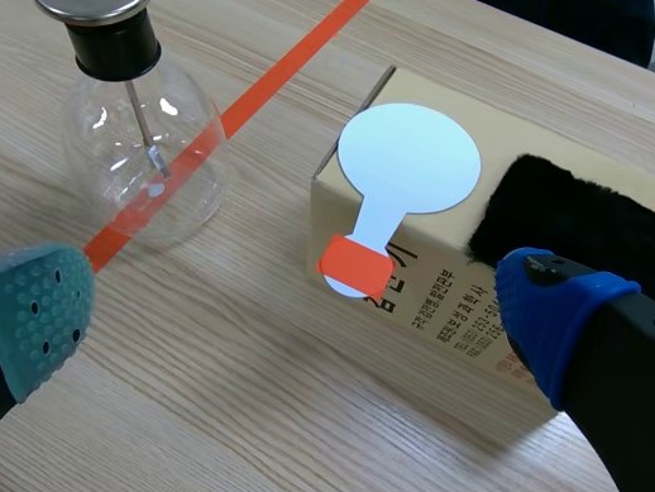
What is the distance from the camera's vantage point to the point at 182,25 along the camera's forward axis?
0.445 meters

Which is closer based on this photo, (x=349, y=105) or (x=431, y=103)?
(x=431, y=103)

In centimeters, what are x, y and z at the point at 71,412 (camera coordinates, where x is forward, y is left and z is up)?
(27.5, 14.3, -9.3)

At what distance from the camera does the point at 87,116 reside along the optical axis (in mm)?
265

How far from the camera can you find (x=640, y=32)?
21.95 inches

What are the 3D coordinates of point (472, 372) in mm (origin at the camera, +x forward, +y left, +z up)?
(301, -89, -78)

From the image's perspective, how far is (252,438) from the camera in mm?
275

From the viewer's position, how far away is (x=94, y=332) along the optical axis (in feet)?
0.983

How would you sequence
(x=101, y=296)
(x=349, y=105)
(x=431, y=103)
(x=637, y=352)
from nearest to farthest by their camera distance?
(x=637, y=352) → (x=431, y=103) → (x=101, y=296) → (x=349, y=105)

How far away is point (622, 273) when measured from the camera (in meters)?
0.202

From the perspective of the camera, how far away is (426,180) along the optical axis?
0.779 ft

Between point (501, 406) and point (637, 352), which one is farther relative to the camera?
point (501, 406)

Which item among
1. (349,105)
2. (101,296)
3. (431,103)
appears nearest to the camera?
(431,103)

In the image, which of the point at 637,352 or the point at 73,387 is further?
the point at 73,387

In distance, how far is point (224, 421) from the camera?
27.8 cm

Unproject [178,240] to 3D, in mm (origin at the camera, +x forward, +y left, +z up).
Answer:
(332, 99, 3)

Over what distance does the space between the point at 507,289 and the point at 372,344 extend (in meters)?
0.205

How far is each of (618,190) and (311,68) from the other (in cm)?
27.7

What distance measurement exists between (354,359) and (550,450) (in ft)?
0.410

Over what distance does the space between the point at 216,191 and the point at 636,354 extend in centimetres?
29.1

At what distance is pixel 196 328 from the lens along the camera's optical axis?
1.000 ft

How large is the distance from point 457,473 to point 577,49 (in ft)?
1.328

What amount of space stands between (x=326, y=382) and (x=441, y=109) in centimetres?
16.9
